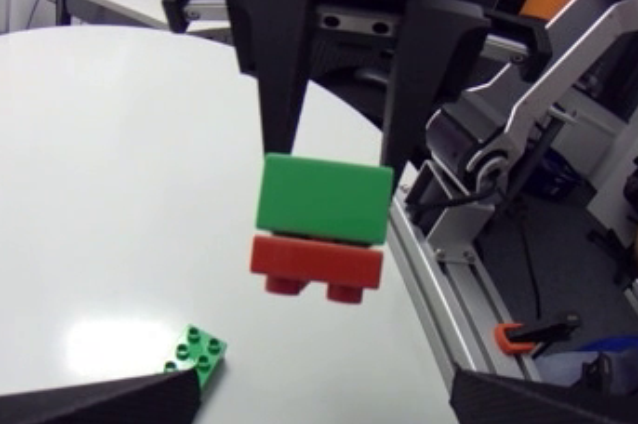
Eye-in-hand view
If the two objects switched spots, which would shift left in the camera's view, the small green brick at <199, 350> or the green duplo brick at <324, 198>? Answer in JSON.

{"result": "the green duplo brick"}

If this photo were rotated 180 degrees, which would then sit nearer the bottom edge, the small green brick at <199, 350> or the green duplo brick at <324, 198>? Answer in JSON.

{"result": "the green duplo brick"}

If the image were flipped left-to-right, on which side of the small green brick at <199, 350> would the green duplo brick at <324, 198> be, left or right? Answer in JSON.

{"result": "left"}

